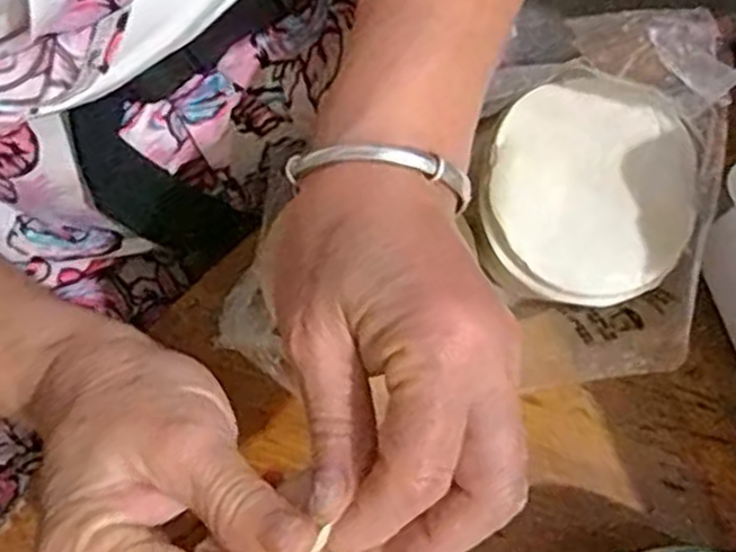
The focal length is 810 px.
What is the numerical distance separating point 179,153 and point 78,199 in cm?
4.9

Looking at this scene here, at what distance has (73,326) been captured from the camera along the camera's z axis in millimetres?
273

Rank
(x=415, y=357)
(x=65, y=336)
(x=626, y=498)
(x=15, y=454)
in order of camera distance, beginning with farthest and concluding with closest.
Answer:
(x=15, y=454) → (x=626, y=498) → (x=65, y=336) → (x=415, y=357)

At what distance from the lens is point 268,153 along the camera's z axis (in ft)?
1.17

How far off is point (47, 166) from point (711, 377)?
0.968 ft

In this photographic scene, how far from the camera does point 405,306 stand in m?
0.22

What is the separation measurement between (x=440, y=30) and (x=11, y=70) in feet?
0.44

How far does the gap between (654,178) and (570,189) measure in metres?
0.03

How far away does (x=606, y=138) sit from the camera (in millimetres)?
316

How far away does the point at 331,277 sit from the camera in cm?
23.1

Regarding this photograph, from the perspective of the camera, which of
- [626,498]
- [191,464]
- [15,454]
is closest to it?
[191,464]

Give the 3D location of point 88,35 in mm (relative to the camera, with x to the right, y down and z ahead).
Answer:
(-86, -75, 250)

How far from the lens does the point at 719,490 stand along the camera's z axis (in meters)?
0.35

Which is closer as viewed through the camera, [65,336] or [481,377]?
[481,377]

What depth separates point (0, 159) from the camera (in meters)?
0.33

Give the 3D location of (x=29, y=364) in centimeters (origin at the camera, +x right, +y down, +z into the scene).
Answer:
(-10.9, 2.8, 26.7)

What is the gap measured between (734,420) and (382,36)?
0.23 metres

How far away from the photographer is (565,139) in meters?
0.32

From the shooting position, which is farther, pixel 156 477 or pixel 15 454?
pixel 15 454

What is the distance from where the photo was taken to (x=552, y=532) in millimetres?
350

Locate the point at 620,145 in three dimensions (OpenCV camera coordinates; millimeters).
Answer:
(100, -51, 315)

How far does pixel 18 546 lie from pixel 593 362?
25.7 cm

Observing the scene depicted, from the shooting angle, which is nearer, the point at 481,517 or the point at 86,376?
the point at 481,517
